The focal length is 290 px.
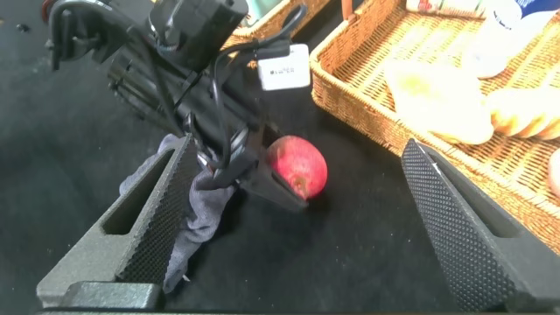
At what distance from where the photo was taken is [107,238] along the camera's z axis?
0.250ft

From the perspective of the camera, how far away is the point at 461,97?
0.288m

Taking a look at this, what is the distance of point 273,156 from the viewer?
282 mm

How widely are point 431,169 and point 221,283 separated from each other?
0.279 metres

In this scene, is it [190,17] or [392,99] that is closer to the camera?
[190,17]

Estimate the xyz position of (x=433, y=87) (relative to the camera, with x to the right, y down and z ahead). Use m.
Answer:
(0.171, -0.080, 0.310)

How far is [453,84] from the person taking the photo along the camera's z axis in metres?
0.299

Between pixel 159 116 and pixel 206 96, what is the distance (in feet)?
0.148

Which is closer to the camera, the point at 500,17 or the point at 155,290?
the point at 155,290

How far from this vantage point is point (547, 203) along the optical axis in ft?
0.791

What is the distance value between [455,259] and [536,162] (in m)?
0.325

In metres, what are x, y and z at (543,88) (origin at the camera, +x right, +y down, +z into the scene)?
(0.330, -0.089, 0.349)

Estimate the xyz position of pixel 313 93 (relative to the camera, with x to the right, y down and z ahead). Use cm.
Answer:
(4.8, -9.1, 38.5)

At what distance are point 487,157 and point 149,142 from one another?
0.438 metres

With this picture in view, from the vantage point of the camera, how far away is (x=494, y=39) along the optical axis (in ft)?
1.056

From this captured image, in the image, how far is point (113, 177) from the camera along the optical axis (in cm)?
39.5

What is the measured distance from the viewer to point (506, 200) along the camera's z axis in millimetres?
269

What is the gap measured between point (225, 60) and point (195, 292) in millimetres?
250

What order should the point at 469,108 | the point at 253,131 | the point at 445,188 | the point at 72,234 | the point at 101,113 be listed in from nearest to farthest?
the point at 445,188 < the point at 253,131 < the point at 469,108 < the point at 72,234 < the point at 101,113

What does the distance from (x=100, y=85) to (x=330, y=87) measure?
39.0cm

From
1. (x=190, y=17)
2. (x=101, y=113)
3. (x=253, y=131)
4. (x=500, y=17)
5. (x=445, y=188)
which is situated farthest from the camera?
(x=101, y=113)

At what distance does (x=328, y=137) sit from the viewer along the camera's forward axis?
37.0 cm

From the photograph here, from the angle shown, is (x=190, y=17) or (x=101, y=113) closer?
(x=190, y=17)
